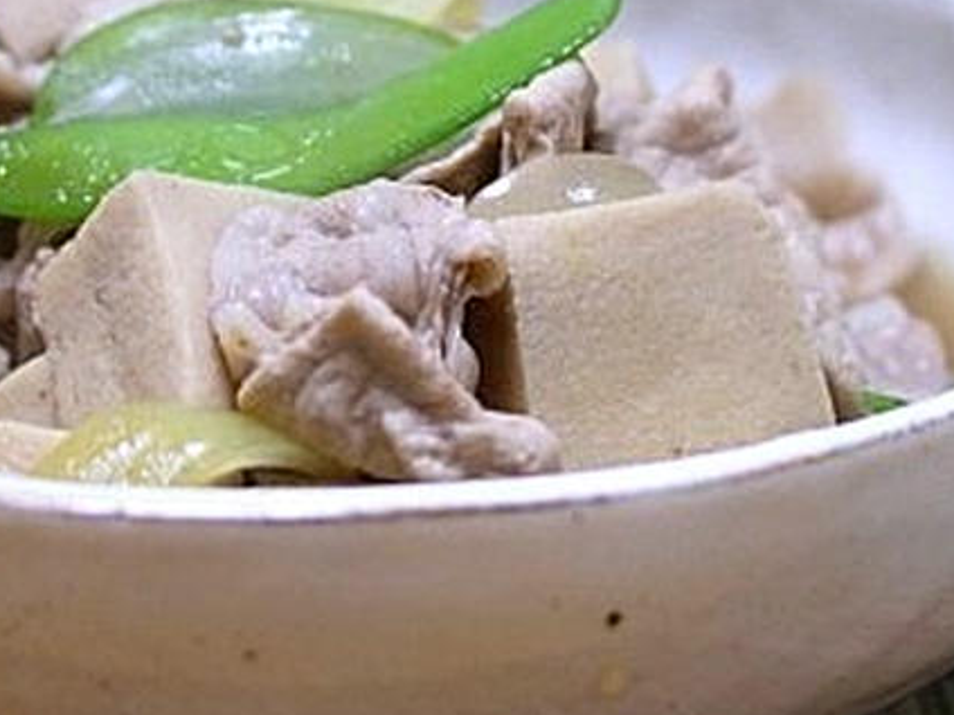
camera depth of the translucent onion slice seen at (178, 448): 35.1cm
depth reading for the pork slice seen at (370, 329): 34.8cm
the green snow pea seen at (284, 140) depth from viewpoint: 39.8cm
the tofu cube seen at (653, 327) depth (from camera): 36.7cm
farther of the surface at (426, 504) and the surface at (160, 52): the surface at (160, 52)
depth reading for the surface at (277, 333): 36.0cm
